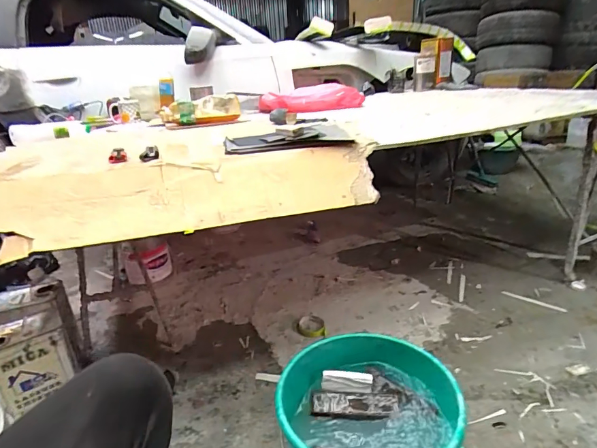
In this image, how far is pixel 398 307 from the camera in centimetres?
124.1

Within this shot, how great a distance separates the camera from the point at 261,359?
3.406ft

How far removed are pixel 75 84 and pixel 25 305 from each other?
1.168 metres

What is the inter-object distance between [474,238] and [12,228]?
5.223 feet

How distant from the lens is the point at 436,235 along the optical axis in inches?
67.27

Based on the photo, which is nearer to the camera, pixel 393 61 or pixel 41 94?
pixel 41 94

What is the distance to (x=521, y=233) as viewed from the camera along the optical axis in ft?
5.525

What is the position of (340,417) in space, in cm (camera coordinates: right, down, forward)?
(7.0, 32.4, 64.8)

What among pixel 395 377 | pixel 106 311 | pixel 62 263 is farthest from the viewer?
pixel 62 263

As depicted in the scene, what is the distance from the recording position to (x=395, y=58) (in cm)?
215.0

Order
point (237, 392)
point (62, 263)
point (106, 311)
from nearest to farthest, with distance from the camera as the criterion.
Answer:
point (237, 392), point (106, 311), point (62, 263)

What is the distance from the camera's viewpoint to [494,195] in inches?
84.50

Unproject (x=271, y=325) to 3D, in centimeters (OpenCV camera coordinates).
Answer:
(-8.0, 30.7, 116.4)

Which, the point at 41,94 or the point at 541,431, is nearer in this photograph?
the point at 541,431

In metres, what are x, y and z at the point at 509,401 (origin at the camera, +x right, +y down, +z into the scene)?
(0.475, 0.399, 0.868)

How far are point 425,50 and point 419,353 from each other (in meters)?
1.922

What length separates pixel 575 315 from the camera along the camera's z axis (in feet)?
3.790

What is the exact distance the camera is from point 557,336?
3.472ft

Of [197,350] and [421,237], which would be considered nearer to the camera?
[197,350]

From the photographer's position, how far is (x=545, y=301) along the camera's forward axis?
1237 mm

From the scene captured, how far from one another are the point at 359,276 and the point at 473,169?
5.110 feet

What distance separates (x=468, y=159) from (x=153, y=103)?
78.94 inches

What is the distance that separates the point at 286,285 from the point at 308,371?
2.315 feet
